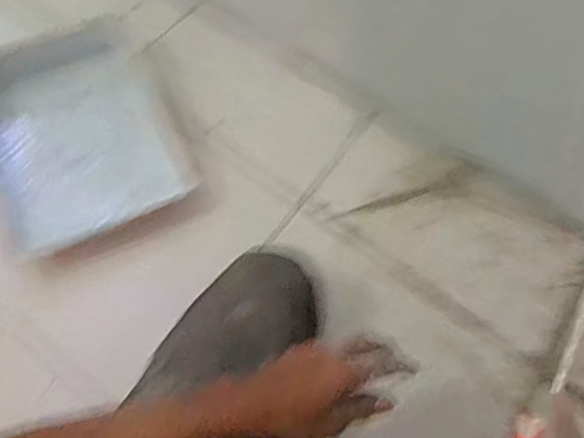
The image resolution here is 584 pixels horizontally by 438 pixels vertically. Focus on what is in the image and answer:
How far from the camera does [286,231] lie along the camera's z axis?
87.9 cm

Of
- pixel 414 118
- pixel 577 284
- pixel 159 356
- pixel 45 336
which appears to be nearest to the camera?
pixel 159 356

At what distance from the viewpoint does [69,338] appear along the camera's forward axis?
31.75 inches

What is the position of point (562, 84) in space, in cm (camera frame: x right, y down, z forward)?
(40.0, -20.5, 88.0)

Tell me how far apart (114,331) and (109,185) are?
0.22 meters

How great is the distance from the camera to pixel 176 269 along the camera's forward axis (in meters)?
0.85

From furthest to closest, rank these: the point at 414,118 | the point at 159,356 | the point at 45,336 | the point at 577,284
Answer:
the point at 414,118
the point at 577,284
the point at 45,336
the point at 159,356

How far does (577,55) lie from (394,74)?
0.867ft

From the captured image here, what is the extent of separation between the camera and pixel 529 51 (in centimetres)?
88.3

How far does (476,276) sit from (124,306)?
524mm

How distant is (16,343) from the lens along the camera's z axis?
2.529 ft

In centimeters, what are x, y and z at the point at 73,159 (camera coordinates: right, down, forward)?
(-34.5, -9.3, 85.3)

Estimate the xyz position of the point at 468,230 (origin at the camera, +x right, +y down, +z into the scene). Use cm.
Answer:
(26.6, 1.3, 91.1)

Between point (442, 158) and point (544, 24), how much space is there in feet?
0.82

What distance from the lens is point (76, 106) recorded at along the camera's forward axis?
89.6 centimetres

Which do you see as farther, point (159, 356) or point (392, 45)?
point (392, 45)

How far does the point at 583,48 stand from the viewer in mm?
847

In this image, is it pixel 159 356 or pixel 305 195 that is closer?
pixel 159 356

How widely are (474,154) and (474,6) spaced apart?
0.775 feet

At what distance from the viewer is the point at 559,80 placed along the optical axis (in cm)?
87.9

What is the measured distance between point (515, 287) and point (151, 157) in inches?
22.74

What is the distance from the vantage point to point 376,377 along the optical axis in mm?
554

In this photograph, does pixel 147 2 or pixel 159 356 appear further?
pixel 147 2
